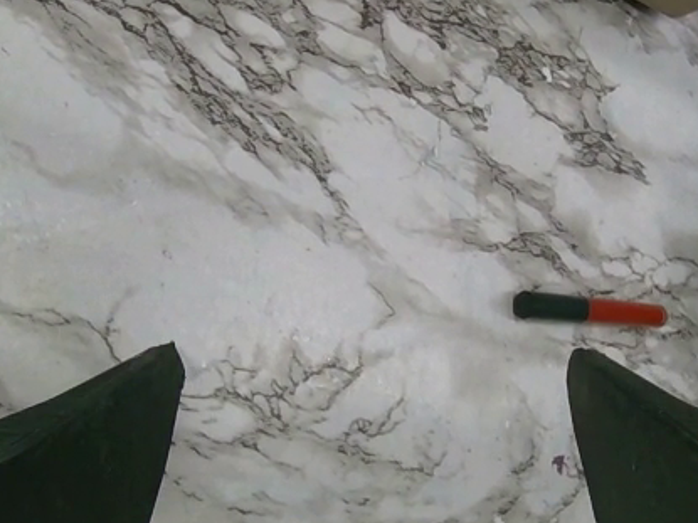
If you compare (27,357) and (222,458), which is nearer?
(27,357)

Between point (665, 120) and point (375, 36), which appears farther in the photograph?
point (665, 120)

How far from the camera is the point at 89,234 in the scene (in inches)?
8.65

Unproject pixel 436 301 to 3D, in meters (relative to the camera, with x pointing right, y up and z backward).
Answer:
(0.038, -0.018, -0.284)

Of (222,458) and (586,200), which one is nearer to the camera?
(222,458)

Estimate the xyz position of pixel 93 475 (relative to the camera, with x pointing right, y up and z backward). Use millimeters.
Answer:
(-42, -35, -110)

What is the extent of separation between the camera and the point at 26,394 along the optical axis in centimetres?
20.5

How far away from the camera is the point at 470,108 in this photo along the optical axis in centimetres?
30.7

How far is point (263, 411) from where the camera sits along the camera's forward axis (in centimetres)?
24.0

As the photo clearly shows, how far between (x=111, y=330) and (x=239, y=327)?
0.043 meters

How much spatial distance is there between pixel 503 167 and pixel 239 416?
0.170 m

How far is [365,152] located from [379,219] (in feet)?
0.093

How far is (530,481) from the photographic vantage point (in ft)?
0.978

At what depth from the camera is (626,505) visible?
107mm

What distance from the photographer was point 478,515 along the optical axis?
0.281 meters

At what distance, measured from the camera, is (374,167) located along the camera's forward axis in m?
0.277

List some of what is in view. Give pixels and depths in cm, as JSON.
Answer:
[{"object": "red pencil", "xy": [591, 310], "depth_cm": 31.7}]

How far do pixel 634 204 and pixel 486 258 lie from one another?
0.387 ft
